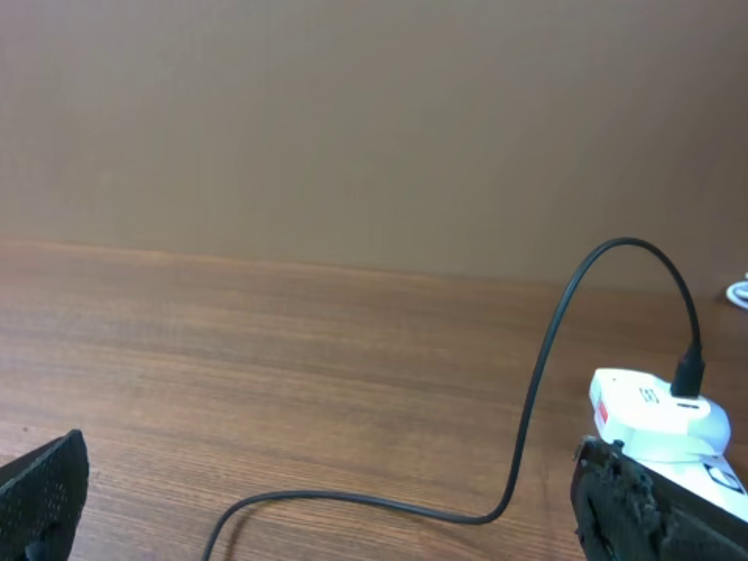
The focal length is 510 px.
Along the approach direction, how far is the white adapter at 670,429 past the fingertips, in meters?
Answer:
~0.165 m
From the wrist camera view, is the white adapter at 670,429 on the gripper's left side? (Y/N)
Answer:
N
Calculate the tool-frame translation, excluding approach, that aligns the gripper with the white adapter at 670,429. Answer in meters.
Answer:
right: 0.202 m, down: 0.135 m
